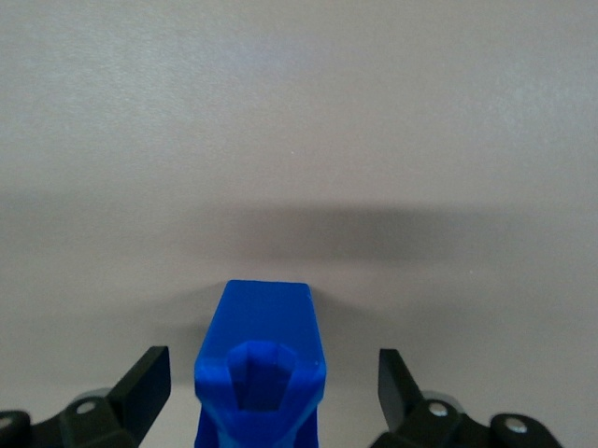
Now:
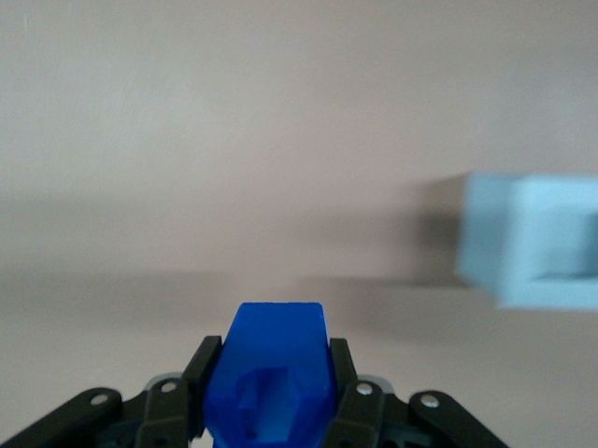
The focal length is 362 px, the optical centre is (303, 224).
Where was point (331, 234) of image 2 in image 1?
[555, 118]
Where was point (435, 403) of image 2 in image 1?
on the gripper
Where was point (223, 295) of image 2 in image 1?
[368, 224]
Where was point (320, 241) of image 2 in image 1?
[537, 129]
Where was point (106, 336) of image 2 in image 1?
[155, 302]
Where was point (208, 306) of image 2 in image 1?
[341, 245]
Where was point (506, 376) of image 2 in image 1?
out of view
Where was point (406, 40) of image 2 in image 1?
out of view
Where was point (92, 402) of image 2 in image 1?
on the gripper
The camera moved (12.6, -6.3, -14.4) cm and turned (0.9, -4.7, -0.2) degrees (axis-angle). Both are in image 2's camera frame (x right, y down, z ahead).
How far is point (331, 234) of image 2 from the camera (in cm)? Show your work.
Match in image 1: (555, 118)
Lens distortion: small
Without the rotation = (555, 118) rotated by (-0.9, 4.7, 0.2) degrees = (601, 119)
Shift in x = 601 - 331 = 270 px
Pixels from centre = 601 - 303 = 298 px
Depth = (focal length * move right - pixels from centre * move ahead) / shift = (362 * 12.6 - 298 * (-14.4)) / 270 = (4561.2 - (-4291.2)) / 270 = 8852.4 / 270 = 32.8 cm
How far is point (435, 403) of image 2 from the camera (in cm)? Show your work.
Match in image 1: it moves with the camera, so can't triangulate
Estimated depth ~ 9.7 cm
